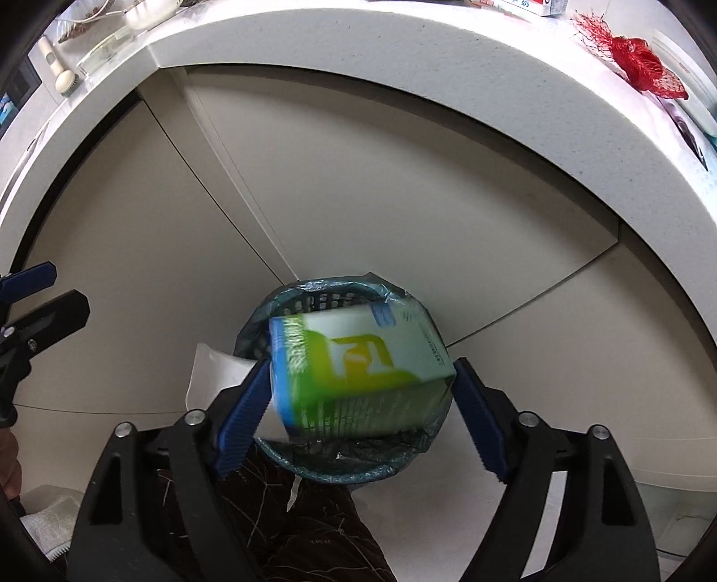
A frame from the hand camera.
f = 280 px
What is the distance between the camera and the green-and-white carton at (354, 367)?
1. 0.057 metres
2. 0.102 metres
2

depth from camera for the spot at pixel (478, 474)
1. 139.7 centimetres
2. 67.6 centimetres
2

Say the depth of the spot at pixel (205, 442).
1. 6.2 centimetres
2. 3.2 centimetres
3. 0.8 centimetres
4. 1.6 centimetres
1

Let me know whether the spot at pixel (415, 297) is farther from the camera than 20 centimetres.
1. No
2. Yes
2

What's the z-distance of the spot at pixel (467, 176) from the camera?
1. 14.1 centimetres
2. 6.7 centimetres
1

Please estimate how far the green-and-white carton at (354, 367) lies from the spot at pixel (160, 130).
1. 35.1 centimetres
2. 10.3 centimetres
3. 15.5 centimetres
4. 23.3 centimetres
1

